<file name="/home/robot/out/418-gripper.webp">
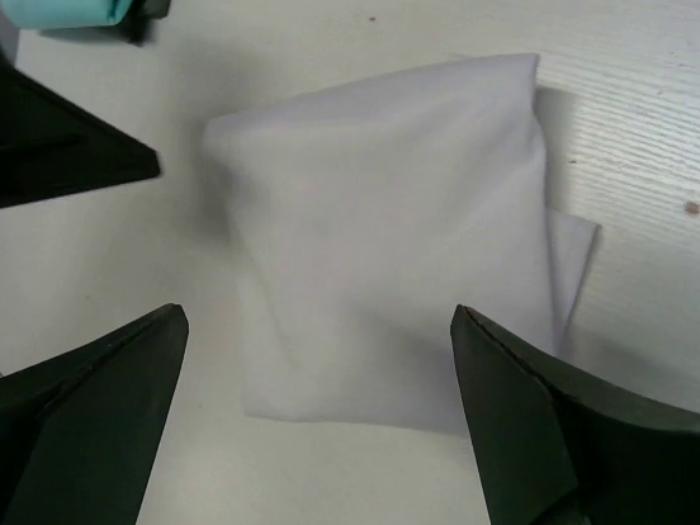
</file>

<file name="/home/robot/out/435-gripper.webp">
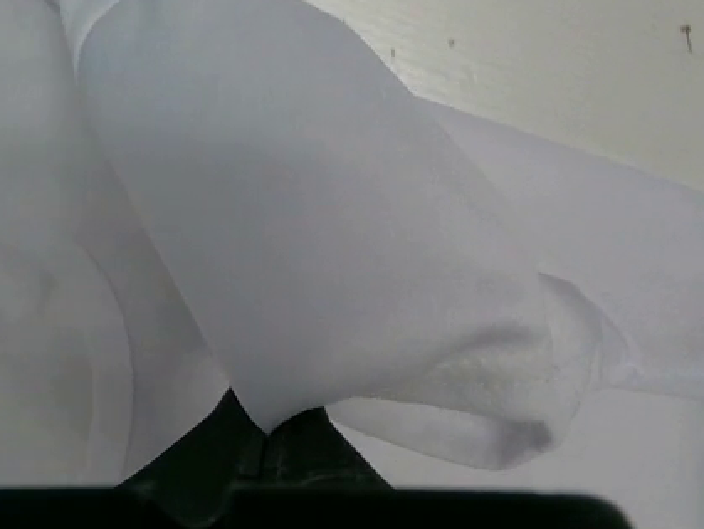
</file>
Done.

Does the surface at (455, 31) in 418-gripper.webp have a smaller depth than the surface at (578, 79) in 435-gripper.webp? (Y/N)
N
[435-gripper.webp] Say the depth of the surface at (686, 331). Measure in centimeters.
25.8
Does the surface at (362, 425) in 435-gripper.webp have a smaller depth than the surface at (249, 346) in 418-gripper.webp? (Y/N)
Y
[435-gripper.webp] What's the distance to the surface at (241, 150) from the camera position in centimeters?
16.8
